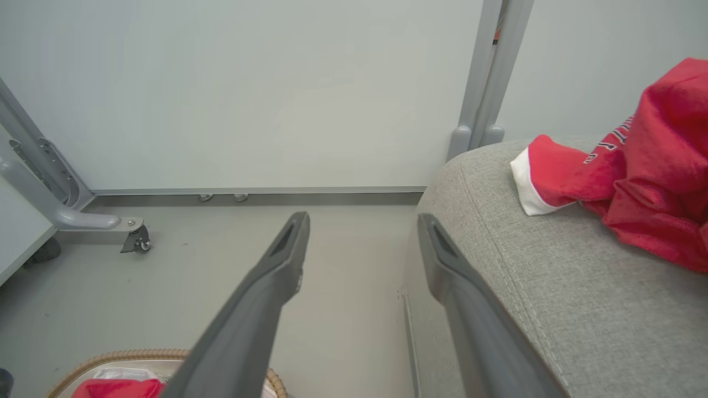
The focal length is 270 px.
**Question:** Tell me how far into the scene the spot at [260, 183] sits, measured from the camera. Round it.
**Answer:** From the lens, the spot at [260, 183] is about 67 cm away.

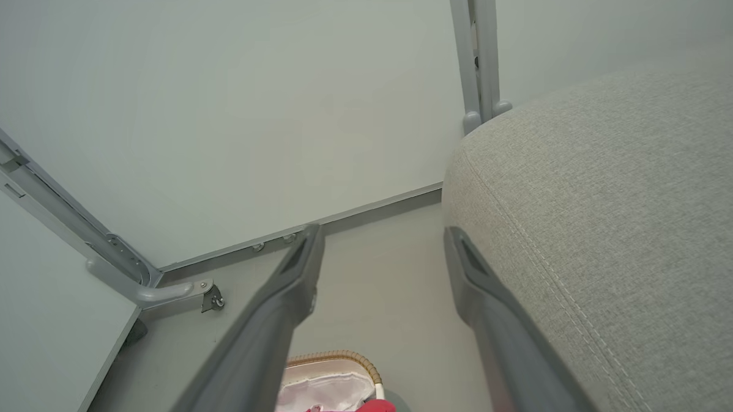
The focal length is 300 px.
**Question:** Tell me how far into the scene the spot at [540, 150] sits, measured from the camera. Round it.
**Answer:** From the lens, the spot at [540, 150] is about 30 cm away.

